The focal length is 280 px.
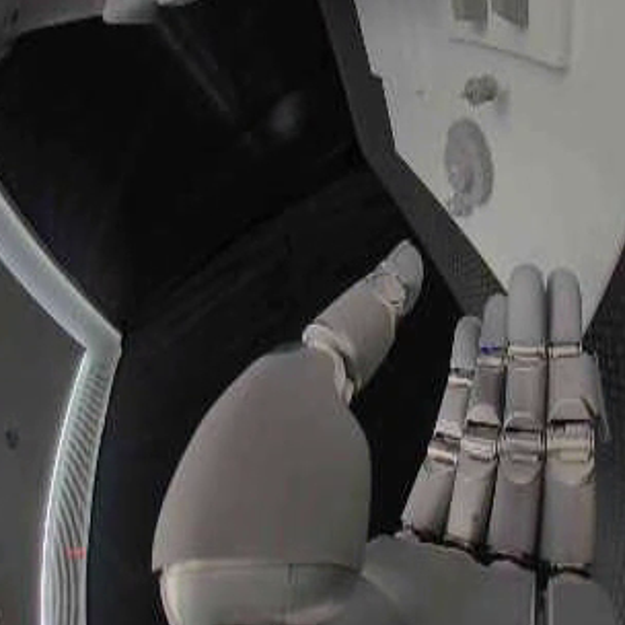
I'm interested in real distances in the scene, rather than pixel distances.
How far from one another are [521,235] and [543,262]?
2.4cm

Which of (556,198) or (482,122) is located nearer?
(556,198)

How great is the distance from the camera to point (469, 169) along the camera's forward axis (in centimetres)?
17.8

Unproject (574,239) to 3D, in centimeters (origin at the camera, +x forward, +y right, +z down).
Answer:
(10.8, 13.7, -4.0)

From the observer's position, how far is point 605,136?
7.0cm

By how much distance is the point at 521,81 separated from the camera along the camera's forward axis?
4.30 inches

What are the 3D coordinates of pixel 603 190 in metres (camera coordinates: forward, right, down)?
(0.079, 0.126, -0.055)

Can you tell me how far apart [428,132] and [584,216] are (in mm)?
192

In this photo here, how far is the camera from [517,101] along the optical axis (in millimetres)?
119

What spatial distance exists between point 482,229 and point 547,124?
11.5 cm

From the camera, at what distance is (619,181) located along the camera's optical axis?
0.226 feet

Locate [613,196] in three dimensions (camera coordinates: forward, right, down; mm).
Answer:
(74, 127, -52)

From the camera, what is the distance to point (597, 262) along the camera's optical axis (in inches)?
3.71

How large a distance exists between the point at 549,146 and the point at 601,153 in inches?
1.33

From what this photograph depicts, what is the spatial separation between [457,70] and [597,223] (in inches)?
5.28

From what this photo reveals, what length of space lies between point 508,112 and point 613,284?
101 millimetres

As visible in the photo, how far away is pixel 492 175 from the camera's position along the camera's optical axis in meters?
0.169

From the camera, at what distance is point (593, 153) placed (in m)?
0.080

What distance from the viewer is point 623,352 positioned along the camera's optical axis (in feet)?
0.276
